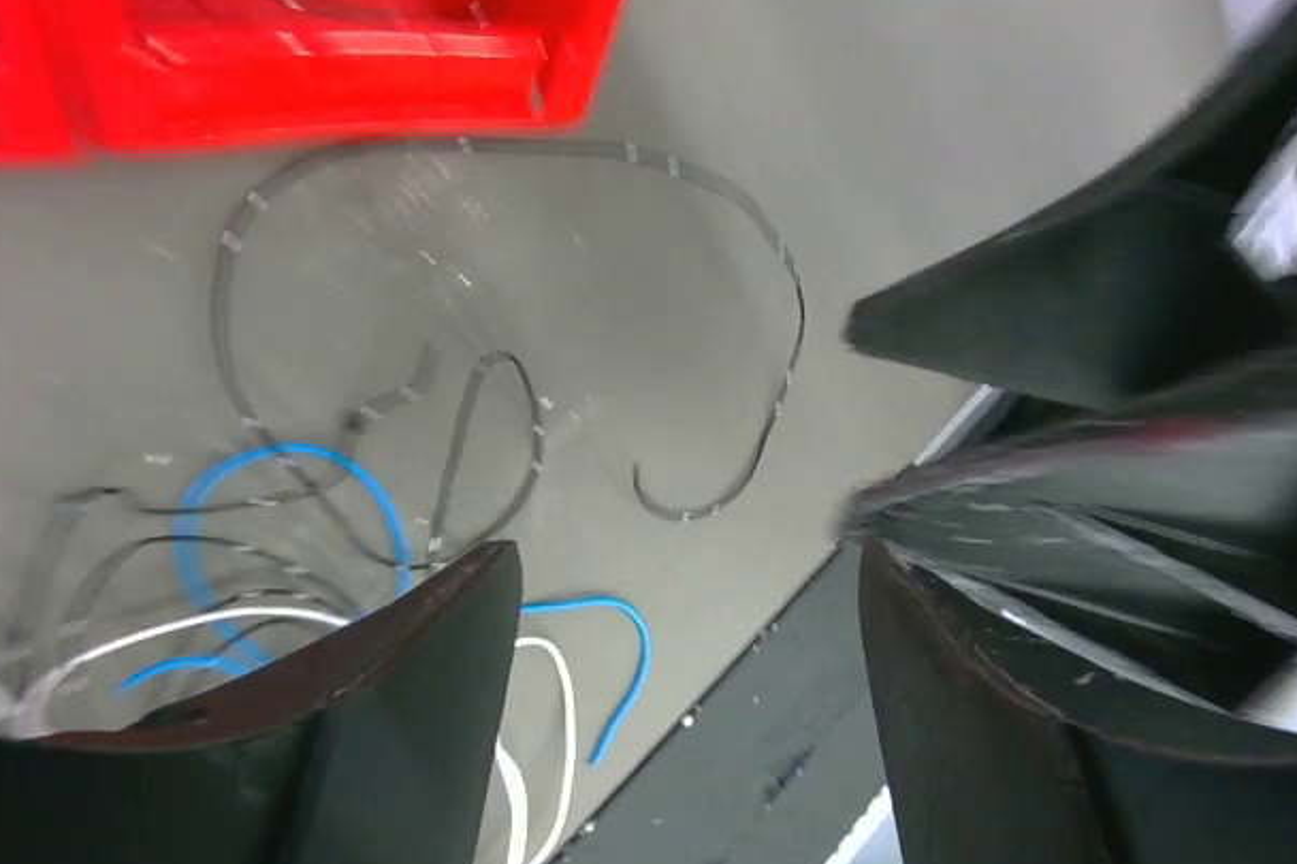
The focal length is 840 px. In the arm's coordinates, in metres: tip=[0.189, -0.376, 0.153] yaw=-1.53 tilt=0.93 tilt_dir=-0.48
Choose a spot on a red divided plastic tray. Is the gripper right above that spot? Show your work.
Red divided plastic tray: at (171, 45)
Going straight down, the gripper lands at: (449, 480)
Offset right in the picture ≈ -0.071 m
Offset up in the picture ≈ 0.100 m
Picture right, in the arm's axes = (cos(yaw), sin(yaw)) = (cos(-1.53), sin(-1.53)) = (0.041, -0.999)
Picture up, in the arm's axes = (-sin(yaw), cos(yaw)) = (0.999, 0.041)
Move = offset right × picture right + offset up × picture up = -0.071 × (0.041, -0.999) + 0.100 × (0.999, 0.041) = (0.097, 0.075) m
Goal = tip + move = (0.189, -0.376) + (0.097, 0.075) = (0.286, -0.301) m
Distance to move = √(0.097² + 0.075²) = 0.123 m
Lined up (within 0.02 m)? 0.123 ≥ 0.02, so no
